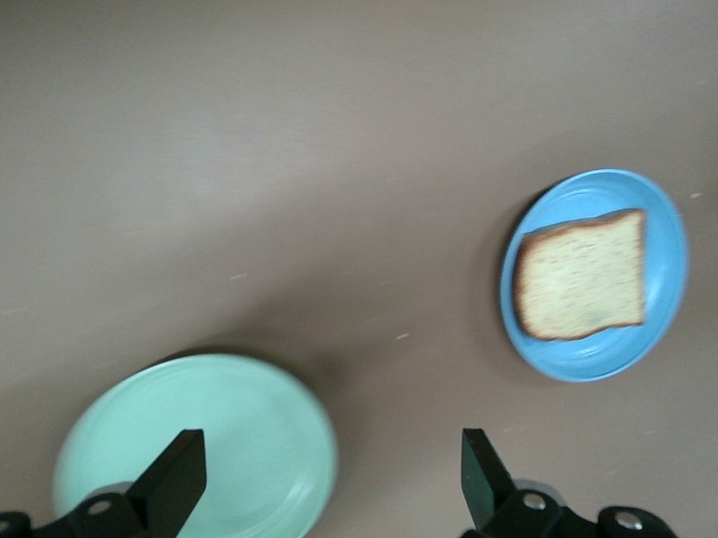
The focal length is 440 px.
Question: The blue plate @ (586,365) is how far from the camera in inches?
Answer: 16.7 inches

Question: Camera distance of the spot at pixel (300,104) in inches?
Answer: 12.9 inches

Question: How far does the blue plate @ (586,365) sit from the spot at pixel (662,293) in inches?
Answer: 4.2 inches

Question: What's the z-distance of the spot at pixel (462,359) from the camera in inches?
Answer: 15.8 inches

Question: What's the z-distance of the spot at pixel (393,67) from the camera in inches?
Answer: 13.4 inches

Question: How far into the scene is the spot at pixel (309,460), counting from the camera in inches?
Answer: 14.0 inches

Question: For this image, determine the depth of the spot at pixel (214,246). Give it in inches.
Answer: 12.9 inches

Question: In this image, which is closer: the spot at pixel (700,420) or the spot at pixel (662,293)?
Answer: the spot at pixel (662,293)

